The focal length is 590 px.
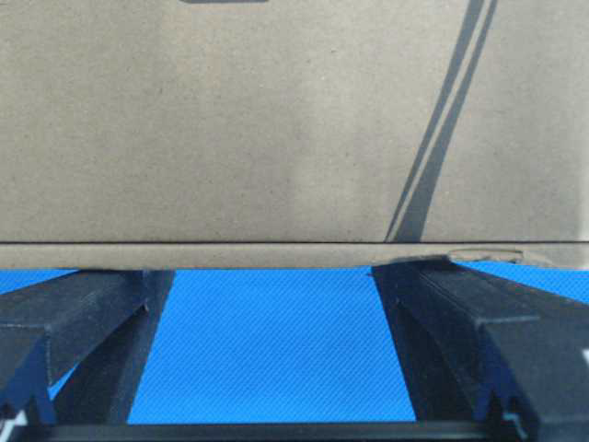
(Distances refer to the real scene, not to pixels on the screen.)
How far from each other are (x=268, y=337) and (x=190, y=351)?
0.097 feet

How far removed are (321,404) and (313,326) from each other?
1.13 inches

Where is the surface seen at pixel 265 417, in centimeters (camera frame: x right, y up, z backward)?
(-0.7, -7.4, -21.7)

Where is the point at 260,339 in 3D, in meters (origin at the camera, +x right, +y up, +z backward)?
(-0.009, -0.045, -0.218)

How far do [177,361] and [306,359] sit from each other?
48mm

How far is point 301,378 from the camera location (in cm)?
21.7

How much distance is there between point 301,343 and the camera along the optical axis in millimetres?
218

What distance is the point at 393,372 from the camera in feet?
0.71

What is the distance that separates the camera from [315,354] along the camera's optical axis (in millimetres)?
217

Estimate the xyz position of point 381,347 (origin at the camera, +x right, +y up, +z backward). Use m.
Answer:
(0.036, -0.048, -0.217)

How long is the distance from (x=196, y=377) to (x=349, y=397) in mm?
57

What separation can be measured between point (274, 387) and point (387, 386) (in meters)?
0.04

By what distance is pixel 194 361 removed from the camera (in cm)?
22.0

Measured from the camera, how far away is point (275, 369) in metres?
0.22

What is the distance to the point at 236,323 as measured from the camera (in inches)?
8.61

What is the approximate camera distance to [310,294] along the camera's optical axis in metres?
0.22

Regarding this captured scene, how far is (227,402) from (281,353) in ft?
0.09

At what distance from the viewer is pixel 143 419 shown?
0.22 m
